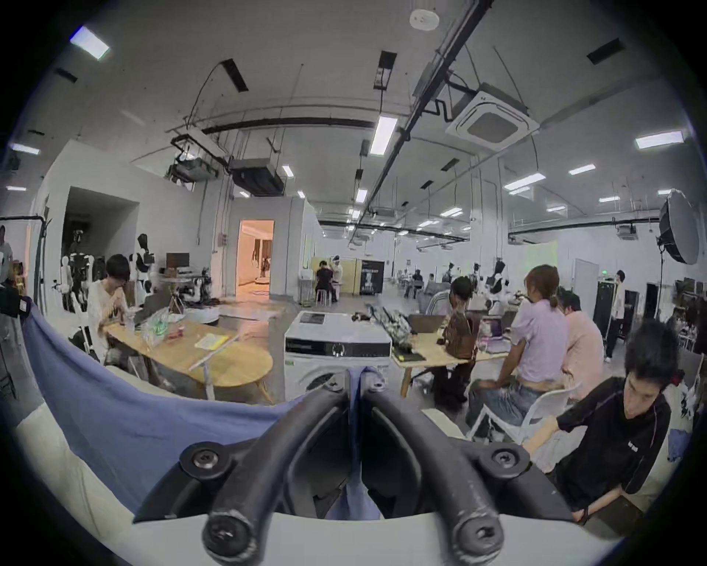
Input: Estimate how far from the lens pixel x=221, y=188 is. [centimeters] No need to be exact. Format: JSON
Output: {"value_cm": 481}
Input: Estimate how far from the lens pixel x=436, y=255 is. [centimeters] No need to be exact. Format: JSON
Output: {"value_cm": 696}
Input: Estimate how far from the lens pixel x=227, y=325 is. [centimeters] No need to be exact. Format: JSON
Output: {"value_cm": 324}
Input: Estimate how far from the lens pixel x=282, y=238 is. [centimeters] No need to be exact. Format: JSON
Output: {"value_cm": 575}
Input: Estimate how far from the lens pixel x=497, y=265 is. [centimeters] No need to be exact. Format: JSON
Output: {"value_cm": 339}
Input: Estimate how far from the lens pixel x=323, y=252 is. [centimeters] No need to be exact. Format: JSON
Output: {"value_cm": 754}
